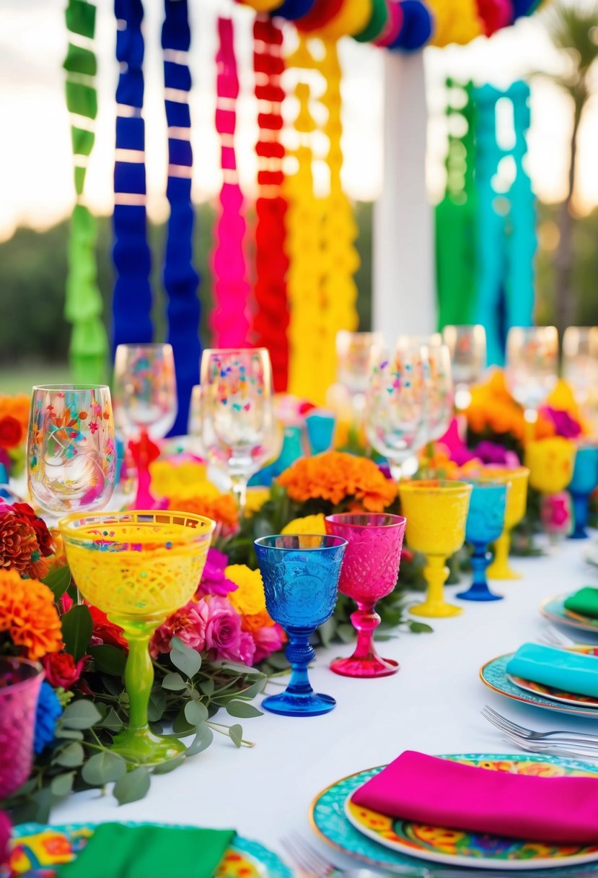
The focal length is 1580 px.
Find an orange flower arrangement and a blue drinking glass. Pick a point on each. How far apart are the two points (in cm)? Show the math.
Orange flower arrangement: pixel (338, 480), depth ≈ 155.7 cm
Blue drinking glass: pixel (299, 608), depth ≈ 126.5 cm
Gap in the image plane ≈ 10.2 cm
Depth gap = 155.7 - 126.5 = 29.2 cm
Distance = sqrt(gap in the image plane^2 + depth gap^2) = sqrt(10.2^2 + 29.2^2) = 30.9 cm
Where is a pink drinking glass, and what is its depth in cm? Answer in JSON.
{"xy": [367, 582], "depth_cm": 136.7}
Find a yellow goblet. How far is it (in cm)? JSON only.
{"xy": [138, 596], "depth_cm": 114.5}
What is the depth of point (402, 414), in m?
1.750
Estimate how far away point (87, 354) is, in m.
2.140
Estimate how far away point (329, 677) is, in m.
1.394
